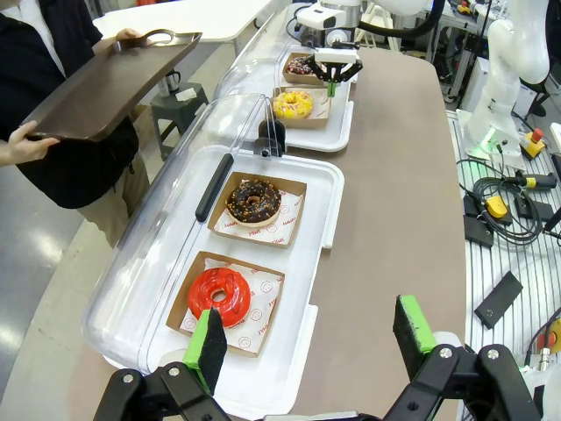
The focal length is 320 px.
Q1. right or left: where does the chocolate donut at <254, 202> have to go to get to the display tray at <141, 63>?
A1. Left

Q2. To get to the chocolate donut at <254, 202>, what vertical direction in the photo does the display tray at <141, 63> need to move in?
A2. Down

Q3. Is the chocolate donut at <254, 202> less broad than 8 in? Write 1 for yes and 0 for no.
A3. 1

Q4. Vertical direction only, in the image: which way is the red-glazed donut at <213, 281> from the display tray at <141, 63>, up or down?
A4. Down

